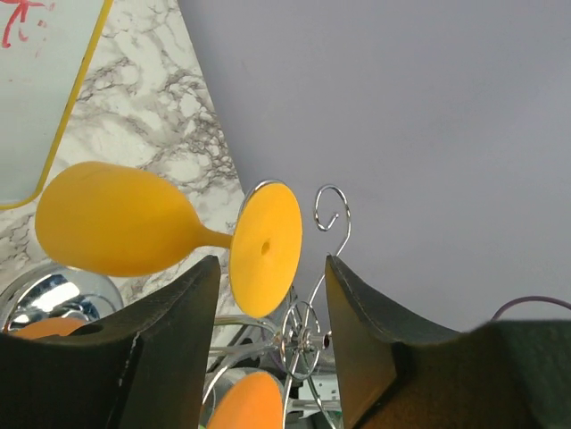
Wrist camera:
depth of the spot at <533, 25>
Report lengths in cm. approximately 47.8 centimetres
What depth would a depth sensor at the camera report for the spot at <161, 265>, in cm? approximately 19.1 centimetres
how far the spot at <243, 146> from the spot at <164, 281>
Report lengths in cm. approximately 34.5 centimetres
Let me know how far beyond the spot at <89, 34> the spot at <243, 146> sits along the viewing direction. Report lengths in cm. approximately 47.7 centimetres
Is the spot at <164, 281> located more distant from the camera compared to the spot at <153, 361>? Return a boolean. true
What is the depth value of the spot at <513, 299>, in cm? approximately 66.2 centimetres
